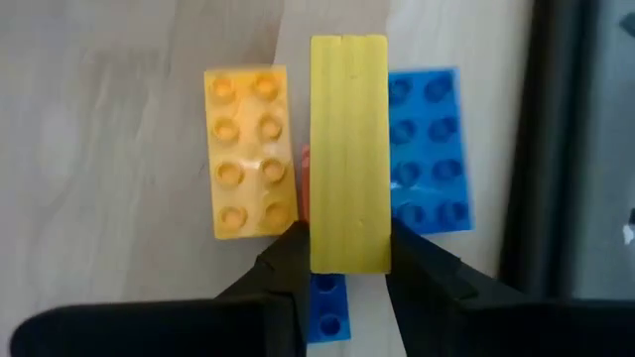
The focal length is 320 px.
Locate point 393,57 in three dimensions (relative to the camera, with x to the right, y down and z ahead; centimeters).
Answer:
(3.3, -5.5, 14.3)

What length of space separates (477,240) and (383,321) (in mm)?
53

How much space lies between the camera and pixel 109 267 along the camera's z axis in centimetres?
13.3

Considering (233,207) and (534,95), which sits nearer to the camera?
(233,207)

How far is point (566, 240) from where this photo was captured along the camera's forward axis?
0.397ft

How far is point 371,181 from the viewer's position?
9.3 cm

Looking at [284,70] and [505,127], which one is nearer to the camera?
[284,70]

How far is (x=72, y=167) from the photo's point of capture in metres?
0.134

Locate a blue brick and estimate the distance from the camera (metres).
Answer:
(432, 149), 0.119 metres

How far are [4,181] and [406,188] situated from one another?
0.164 metres

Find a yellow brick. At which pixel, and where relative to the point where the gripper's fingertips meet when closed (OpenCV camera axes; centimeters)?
[251,150], offset (-3.5, -3.0, 0.9)

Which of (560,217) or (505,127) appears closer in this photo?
(560,217)

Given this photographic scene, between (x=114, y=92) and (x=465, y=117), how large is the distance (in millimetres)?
154

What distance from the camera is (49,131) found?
0.135 m

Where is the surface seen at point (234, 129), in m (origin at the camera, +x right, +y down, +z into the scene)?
(-0.031, -0.019, 0.118)

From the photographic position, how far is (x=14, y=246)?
0.132 meters

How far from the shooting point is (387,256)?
3.62 inches

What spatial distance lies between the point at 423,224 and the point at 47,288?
15.3cm

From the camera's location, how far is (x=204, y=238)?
0.135m

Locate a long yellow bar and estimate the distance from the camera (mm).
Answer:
(348, 154), 94 mm
